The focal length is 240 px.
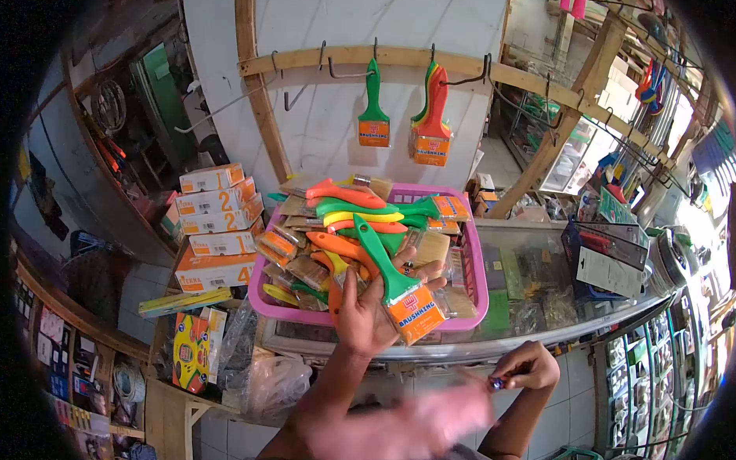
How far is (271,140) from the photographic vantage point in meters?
0.533

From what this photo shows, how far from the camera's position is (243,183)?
58.1 centimetres

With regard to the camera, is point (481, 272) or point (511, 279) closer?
point (481, 272)

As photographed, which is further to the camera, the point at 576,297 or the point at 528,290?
the point at 528,290

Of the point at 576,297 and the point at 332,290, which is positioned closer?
the point at 332,290

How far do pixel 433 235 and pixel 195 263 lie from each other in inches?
23.68

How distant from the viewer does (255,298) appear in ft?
1.216

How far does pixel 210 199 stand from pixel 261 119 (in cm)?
24.6

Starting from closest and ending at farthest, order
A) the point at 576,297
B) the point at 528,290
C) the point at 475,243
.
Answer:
the point at 475,243
the point at 576,297
the point at 528,290

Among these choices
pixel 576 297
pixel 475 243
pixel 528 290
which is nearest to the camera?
pixel 475 243

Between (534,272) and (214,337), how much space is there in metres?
0.997

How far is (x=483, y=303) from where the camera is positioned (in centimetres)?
35.4

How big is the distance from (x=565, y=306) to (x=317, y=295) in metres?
0.823

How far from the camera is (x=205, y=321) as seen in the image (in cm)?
47.2

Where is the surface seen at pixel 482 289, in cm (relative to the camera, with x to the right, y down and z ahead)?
(19.4, 10.1, 36.9)

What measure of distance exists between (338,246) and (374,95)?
0.275 m

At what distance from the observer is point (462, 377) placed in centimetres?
26.5

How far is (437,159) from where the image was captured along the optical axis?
0.427 metres

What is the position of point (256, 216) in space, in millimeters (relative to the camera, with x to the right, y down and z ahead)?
(-309, -37, 615)

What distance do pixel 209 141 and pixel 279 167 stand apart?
0.288 metres

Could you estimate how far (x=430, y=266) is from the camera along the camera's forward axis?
1.048 ft

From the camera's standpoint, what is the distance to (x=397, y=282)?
312 mm

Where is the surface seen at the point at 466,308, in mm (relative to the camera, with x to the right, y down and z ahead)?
(155, 124, 345)
